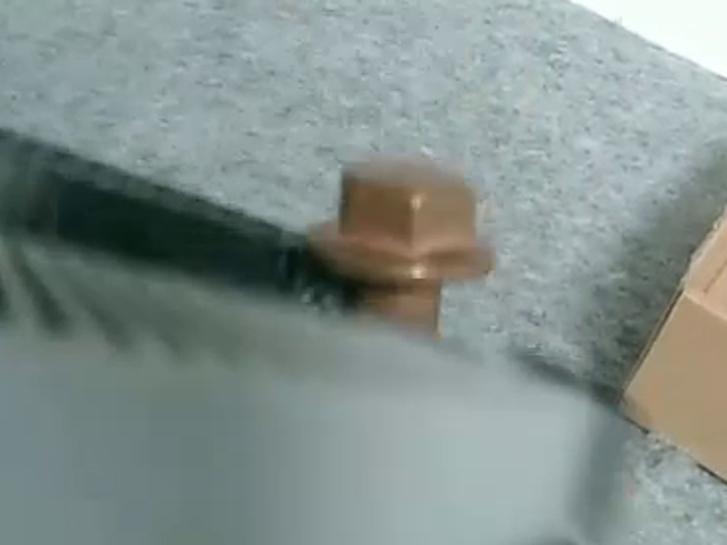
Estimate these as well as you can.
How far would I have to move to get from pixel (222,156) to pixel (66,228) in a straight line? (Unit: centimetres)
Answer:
The distance is about 22.0cm.
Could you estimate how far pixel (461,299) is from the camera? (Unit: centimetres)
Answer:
28.8cm.
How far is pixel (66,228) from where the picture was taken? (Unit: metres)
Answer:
The depth is 0.100m.
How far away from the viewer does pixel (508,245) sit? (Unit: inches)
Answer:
12.3in or so.
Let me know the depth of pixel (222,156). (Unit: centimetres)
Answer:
Pixel (222,156) sits about 31.6cm away.
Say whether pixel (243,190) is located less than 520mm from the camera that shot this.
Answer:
yes
